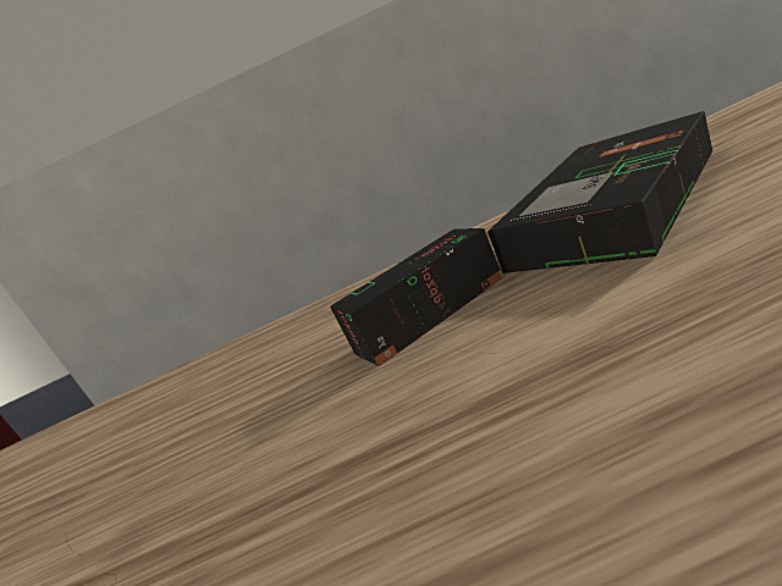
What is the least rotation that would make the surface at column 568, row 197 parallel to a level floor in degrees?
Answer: 0 deg
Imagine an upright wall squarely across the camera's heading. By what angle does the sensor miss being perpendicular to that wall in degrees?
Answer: 72 deg
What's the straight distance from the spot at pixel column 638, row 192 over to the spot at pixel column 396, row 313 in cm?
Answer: 14.9 centimeters
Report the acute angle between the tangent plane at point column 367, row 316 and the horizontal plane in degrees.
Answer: 90 deg
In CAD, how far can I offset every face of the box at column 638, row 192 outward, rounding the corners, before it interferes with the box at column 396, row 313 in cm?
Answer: 0.5 centimeters
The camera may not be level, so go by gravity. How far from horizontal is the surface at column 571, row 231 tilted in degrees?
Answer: 90 deg
